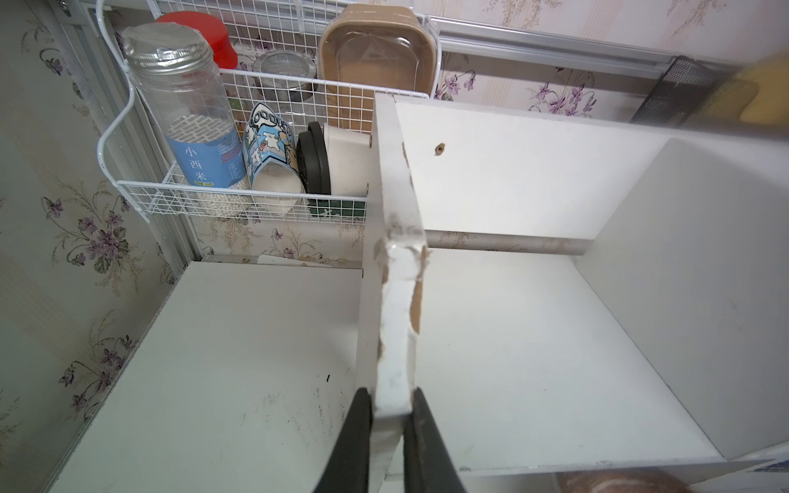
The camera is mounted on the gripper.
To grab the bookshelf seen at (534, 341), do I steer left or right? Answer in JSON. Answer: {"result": "right"}
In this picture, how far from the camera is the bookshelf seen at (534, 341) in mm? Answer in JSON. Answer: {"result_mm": 181}
